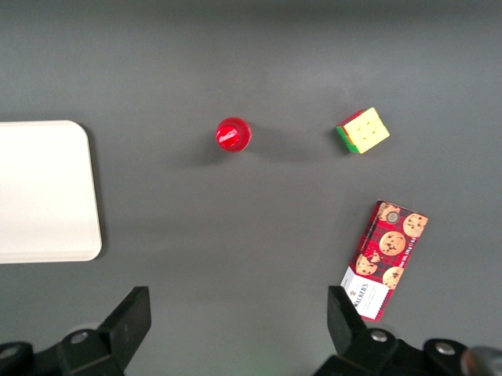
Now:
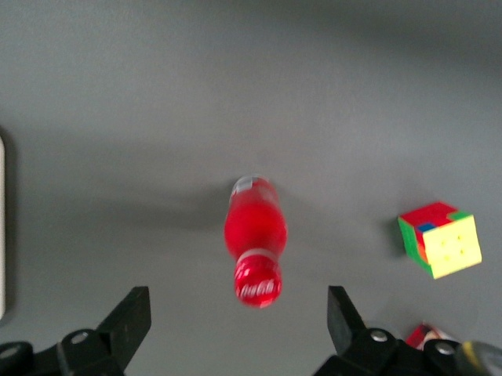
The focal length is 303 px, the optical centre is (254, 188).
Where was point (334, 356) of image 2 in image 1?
on the gripper
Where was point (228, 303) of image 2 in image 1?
[239, 211]
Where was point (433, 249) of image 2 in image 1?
[353, 134]
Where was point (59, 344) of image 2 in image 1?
on the gripper
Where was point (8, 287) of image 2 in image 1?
[101, 226]
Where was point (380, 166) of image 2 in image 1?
[313, 95]
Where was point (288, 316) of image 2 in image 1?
[281, 213]
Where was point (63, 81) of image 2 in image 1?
[113, 89]
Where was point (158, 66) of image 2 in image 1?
[164, 67]
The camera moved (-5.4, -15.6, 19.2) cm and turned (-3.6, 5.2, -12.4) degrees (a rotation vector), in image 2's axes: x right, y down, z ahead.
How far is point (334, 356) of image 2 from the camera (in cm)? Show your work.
In image 1: it moves with the camera, so can't triangulate
Depth ≈ 8.0 cm
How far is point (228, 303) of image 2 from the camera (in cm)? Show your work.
In image 1: (239, 211)
Lens distortion: small
Corrected for the turn = (239, 211) rotated by (3.6, -5.2, 12.4) degrees = (209, 185)
Shift in y = 185 − 303 = -118 px
Pixels from centre = 185 − 188 = -3 px
Depth = (focal length × move down − pixels from centre × move ahead) ÷ shift = (303 × (-15.6) − (-3) × 19.2) ÷ (-118) = (-4726.8 − (-57.6)) ÷ (-118) = -4669.2 ÷ (-118) = 39.6 cm
